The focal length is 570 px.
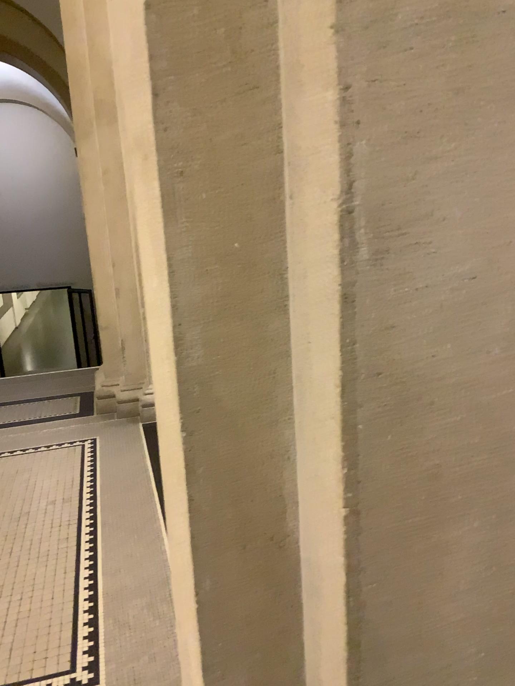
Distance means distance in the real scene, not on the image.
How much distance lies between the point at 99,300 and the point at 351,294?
4.25m

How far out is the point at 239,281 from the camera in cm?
84

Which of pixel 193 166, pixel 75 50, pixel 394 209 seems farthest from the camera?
pixel 75 50

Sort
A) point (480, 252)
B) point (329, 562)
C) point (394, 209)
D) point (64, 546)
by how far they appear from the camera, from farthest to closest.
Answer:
point (64, 546)
point (329, 562)
point (480, 252)
point (394, 209)

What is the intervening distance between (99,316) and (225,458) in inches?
160

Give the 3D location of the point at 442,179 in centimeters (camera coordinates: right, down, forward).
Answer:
(23, -19, 70)

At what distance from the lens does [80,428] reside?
4359mm

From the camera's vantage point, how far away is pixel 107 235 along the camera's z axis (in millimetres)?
4500

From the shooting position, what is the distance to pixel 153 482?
3.41 m

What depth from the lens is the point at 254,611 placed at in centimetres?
97

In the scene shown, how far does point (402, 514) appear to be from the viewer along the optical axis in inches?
31.0

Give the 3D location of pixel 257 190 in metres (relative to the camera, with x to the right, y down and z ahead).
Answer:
(0.00, -0.21, 0.82)

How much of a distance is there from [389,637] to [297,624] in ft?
0.73

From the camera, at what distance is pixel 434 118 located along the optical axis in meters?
0.68

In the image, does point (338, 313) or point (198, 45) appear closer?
point (338, 313)

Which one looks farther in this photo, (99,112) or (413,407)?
(99,112)

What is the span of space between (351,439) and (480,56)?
50 centimetres

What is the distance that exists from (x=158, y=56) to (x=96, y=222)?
155 inches

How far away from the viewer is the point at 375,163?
0.68 m

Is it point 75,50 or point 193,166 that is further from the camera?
point 75,50

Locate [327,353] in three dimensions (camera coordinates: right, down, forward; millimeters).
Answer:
(95, 24, 761)

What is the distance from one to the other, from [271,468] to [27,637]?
1.83 metres

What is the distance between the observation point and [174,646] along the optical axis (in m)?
2.06
